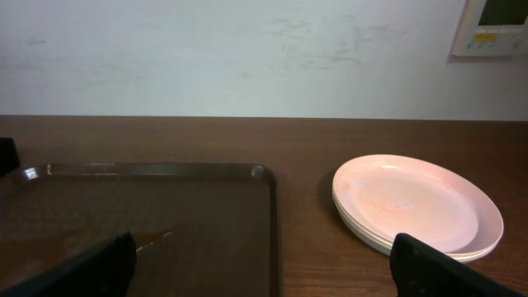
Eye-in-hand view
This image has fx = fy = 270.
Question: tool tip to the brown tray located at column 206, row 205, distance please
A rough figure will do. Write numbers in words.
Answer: eleven inches

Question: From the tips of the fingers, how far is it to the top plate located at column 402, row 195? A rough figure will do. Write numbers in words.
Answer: thirteen inches

